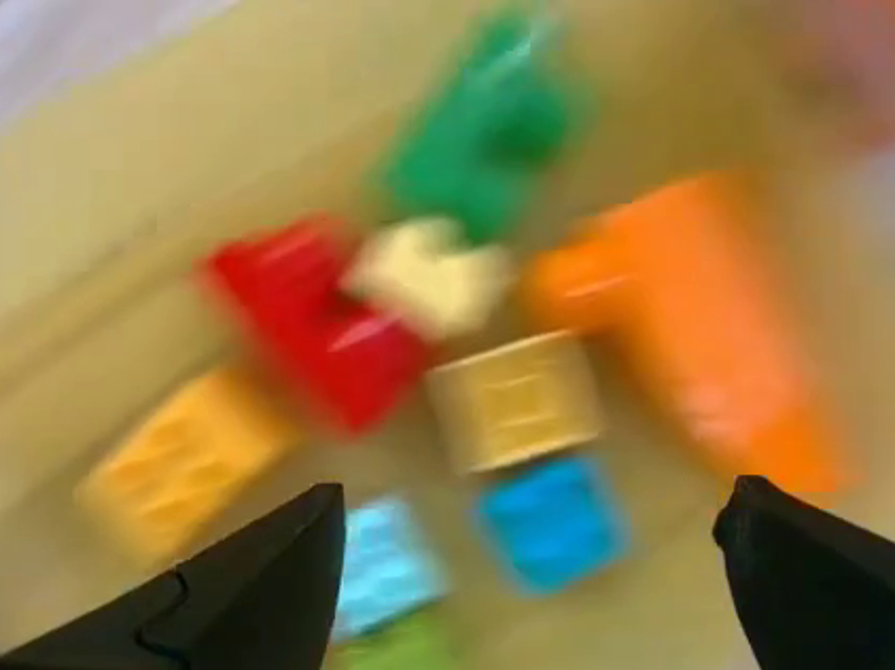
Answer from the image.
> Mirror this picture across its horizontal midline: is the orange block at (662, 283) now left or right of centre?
right
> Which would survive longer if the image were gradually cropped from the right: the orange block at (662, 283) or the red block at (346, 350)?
the red block
